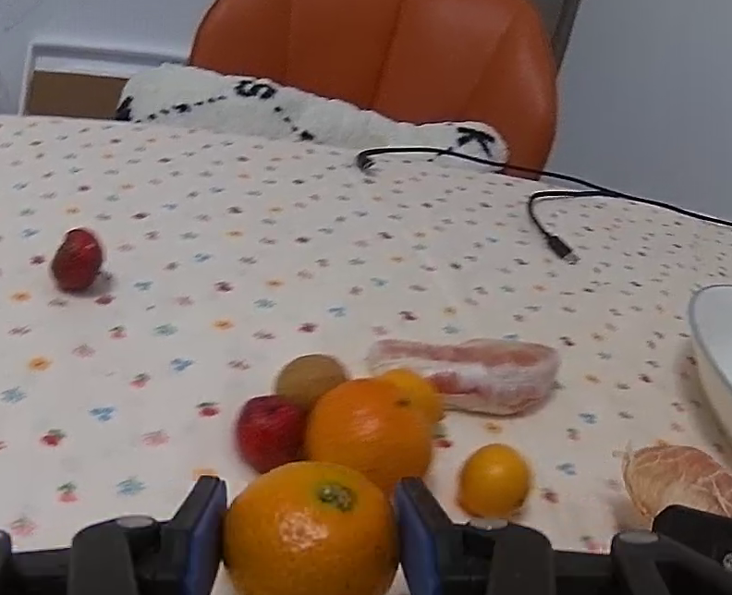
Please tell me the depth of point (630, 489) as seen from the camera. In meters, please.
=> 0.215 meters.
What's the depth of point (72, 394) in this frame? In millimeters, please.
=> 223 millimeters.
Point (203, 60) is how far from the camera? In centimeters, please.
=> 81.4 centimeters.
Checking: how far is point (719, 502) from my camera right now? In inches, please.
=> 7.9 inches.
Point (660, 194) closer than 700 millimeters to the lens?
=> No.
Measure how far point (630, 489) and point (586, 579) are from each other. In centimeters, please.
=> 13.3 centimeters.
